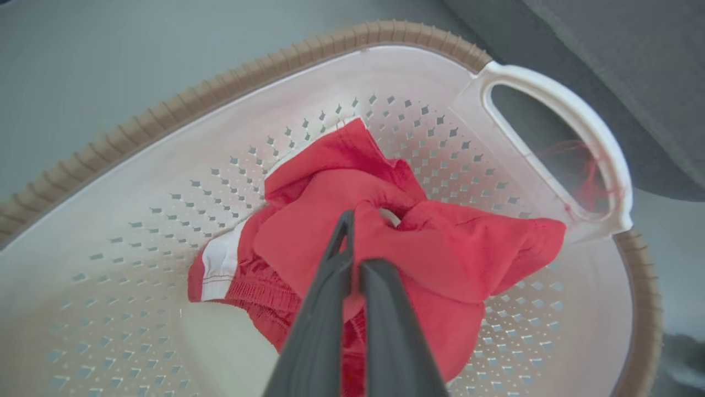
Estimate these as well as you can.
Using depth, how far is the cream basket seen at (220,93) from pixel (451,191) in millimetres?
~170mm

distance camera the cream basket seen at (220,93)
Measure in millimetres.
~124mm

Tell me the distance from the viewpoint to pixel (451,191). Measure in millimetres.
~210mm

